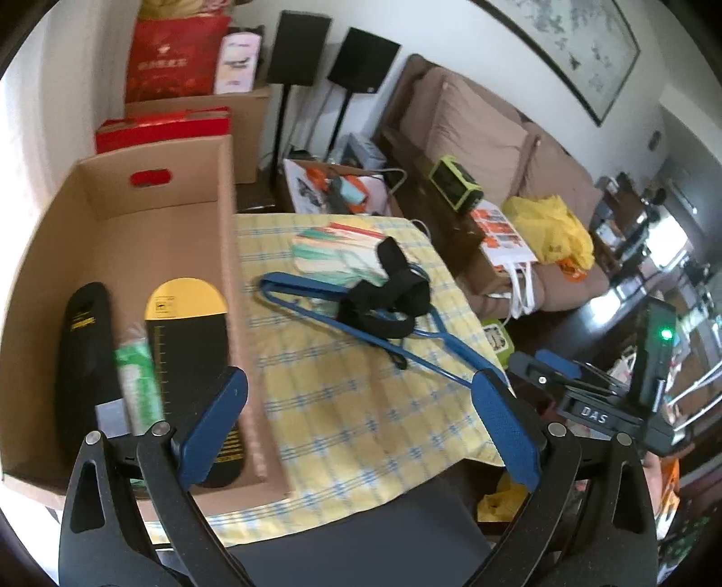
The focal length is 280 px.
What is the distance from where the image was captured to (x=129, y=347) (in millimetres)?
204

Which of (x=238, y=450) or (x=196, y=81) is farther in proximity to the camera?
(x=196, y=81)

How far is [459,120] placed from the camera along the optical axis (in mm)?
814

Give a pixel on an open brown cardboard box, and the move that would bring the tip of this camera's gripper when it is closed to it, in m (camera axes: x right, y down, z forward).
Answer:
(226, 216), offset (-0.108, -0.097, 0.076)

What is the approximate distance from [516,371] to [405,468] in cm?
14.4

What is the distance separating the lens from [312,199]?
0.709 meters

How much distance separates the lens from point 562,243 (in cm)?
98.4

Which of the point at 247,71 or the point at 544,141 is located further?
the point at 544,141

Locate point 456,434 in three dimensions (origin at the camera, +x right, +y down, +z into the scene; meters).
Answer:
(0.112, 0.164, 0.276)

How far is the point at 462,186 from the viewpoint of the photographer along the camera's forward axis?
61.3cm

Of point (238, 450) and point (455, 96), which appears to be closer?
point (238, 450)

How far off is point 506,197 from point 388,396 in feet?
3.827

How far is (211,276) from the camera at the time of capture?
0.956 feet

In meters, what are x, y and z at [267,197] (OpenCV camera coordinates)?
(-0.247, -0.257, 0.701)

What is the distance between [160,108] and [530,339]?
6.467 feet

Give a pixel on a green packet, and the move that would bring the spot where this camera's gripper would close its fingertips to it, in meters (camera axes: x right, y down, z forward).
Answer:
[135, 384], offset (-0.206, 0.051, 0.055)

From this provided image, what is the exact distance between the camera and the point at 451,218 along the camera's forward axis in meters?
0.637

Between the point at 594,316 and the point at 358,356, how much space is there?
2.869 metres

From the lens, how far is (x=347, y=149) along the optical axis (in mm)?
1079
